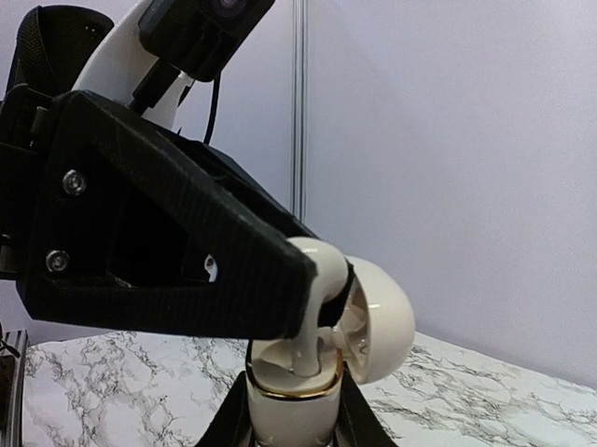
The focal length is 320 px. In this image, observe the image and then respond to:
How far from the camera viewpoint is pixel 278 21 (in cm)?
80.5

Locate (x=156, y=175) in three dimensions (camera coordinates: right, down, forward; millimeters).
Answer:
(-28, -9, 62)

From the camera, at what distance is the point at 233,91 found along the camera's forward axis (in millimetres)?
754

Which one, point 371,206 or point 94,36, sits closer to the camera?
point 94,36

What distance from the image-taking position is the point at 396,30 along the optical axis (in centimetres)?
60.2

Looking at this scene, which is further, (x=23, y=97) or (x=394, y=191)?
(x=394, y=191)

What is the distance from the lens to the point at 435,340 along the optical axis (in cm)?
56.4

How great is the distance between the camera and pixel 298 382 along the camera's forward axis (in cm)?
6.1

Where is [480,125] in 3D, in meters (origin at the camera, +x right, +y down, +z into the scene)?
(0.345, -0.174, 0.495)

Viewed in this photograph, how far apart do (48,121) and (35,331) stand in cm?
70.5

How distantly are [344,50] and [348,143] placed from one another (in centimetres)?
24.6

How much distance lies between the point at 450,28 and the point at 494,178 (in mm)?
311

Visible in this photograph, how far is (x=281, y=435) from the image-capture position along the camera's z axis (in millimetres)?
61

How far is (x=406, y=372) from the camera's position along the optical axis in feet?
1.54

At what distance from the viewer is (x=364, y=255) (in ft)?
2.43

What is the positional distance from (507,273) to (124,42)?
0.60 meters

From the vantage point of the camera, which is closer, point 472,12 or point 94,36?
point 94,36

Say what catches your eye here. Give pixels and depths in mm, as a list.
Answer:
- cream-white earbud [322,279]: 59 mm
- charging case [294,410]: 58 mm
